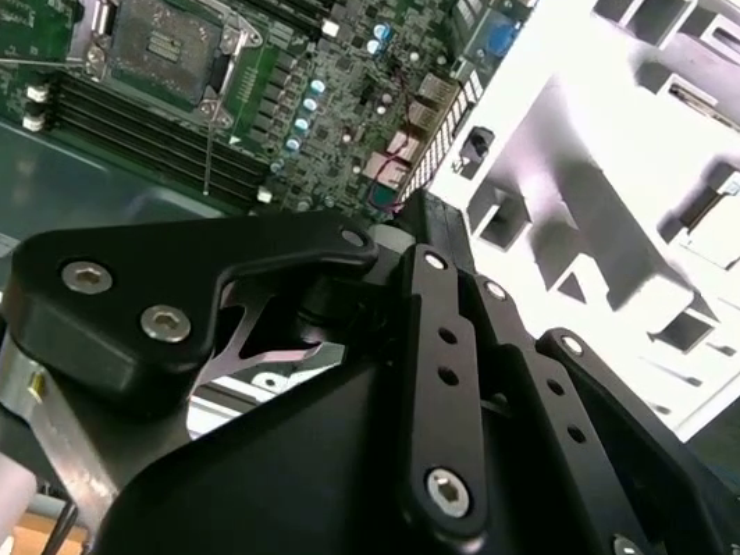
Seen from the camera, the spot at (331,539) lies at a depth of 6.3 cm.
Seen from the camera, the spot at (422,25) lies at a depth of 31.1 cm.
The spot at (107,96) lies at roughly 34.3 cm from the camera.
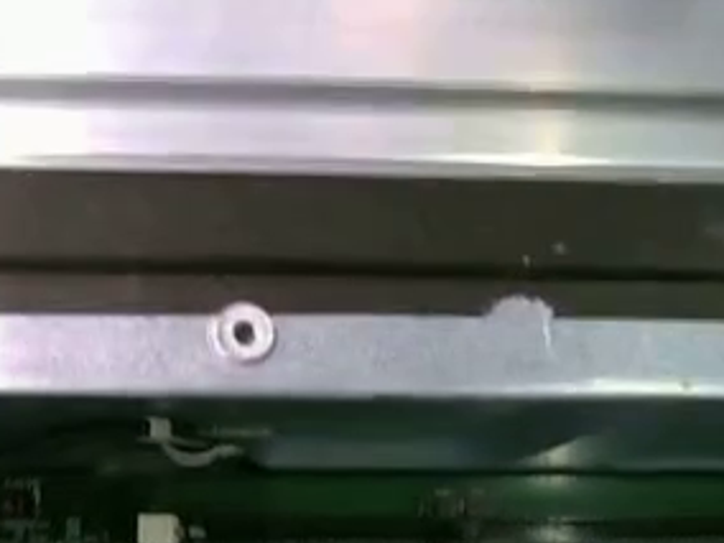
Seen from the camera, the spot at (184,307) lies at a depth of 8.1 cm.
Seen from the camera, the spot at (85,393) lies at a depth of 7.8 cm.
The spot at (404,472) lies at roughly 23.3 cm from the camera.
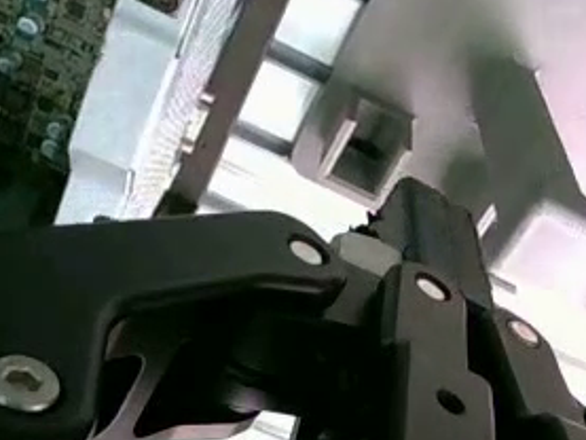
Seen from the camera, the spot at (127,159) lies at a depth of 20.9 cm.
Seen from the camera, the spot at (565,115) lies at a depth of 35.9 cm.
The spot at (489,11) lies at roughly 34.4 cm from the camera.
